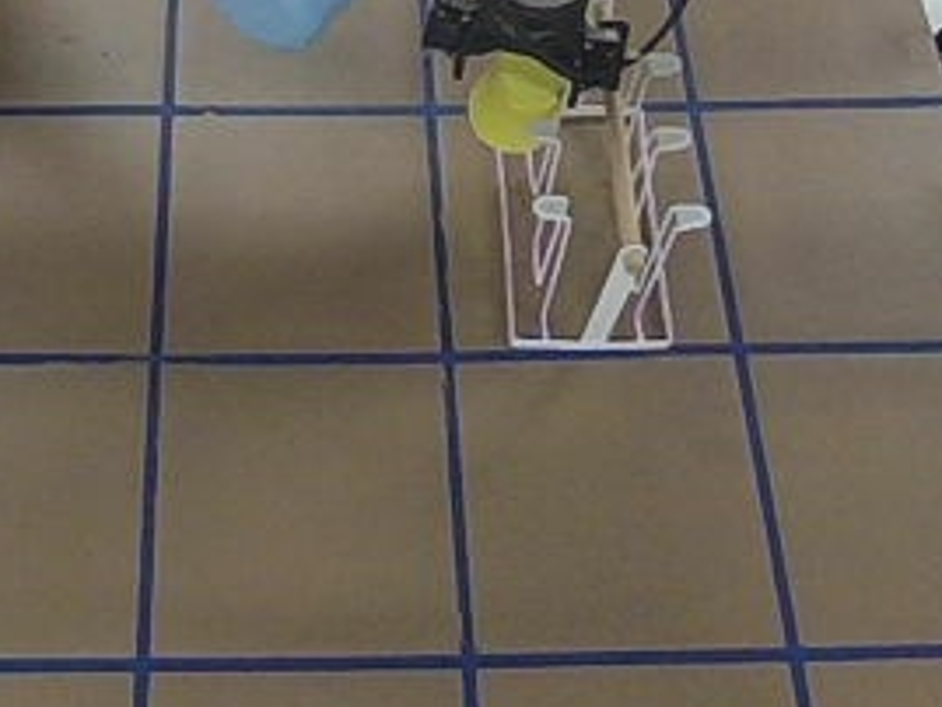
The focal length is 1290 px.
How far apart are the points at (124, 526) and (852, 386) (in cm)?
59.2
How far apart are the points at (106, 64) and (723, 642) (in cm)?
71.0
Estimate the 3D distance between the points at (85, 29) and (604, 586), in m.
0.671
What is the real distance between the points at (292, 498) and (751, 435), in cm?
36.8
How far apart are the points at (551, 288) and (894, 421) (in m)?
0.287
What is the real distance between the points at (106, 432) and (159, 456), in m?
0.047
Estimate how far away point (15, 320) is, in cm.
108.4
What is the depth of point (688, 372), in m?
1.053
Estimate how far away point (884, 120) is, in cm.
116.6
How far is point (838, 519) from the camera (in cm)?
99.4
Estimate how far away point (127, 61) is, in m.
1.204
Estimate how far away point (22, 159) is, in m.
1.157
